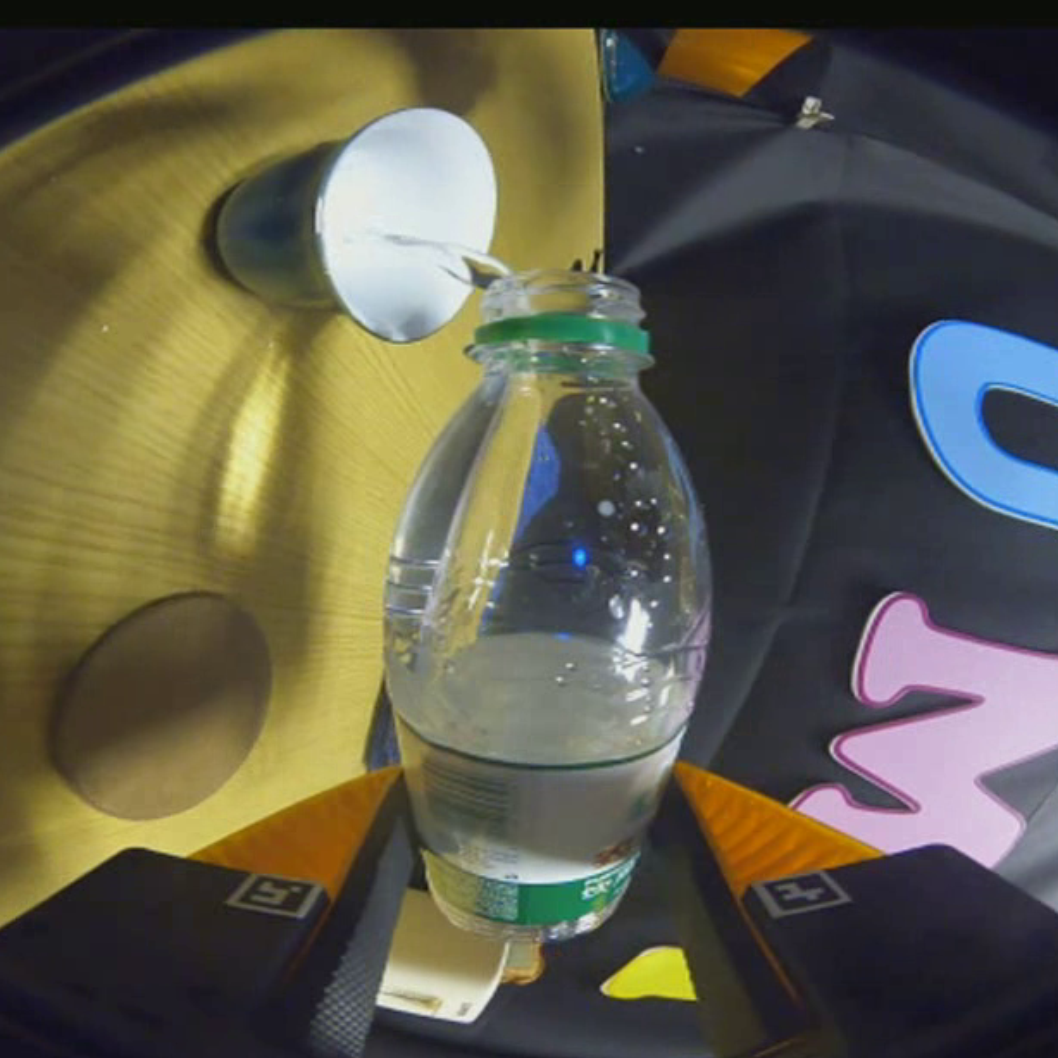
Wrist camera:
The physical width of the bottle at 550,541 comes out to 2.4 inches.
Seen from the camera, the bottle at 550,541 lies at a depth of 3.6 inches.
